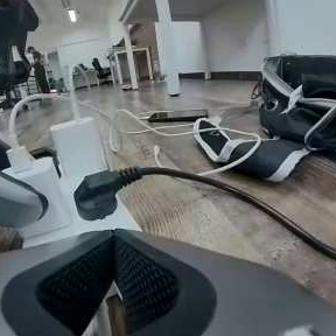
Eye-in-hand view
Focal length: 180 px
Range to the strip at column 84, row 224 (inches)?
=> 5.3 in
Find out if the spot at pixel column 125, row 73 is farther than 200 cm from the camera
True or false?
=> true
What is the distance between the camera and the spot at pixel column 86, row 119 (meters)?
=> 0.179 m
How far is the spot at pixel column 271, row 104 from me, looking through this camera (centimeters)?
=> 33.7 cm
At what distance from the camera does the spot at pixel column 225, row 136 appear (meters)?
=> 0.323 m
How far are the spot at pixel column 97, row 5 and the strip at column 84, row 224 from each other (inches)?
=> 253.1 in
